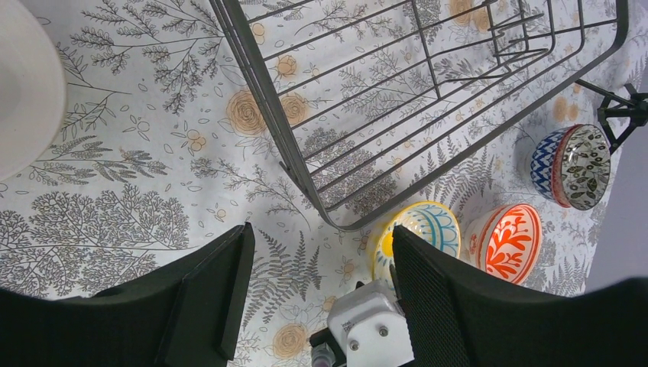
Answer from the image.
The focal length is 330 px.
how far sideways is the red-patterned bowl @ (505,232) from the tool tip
Maybe 25.1 centimeters right.
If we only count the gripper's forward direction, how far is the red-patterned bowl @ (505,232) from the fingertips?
Roughly 16.1 centimeters ahead of the tips.
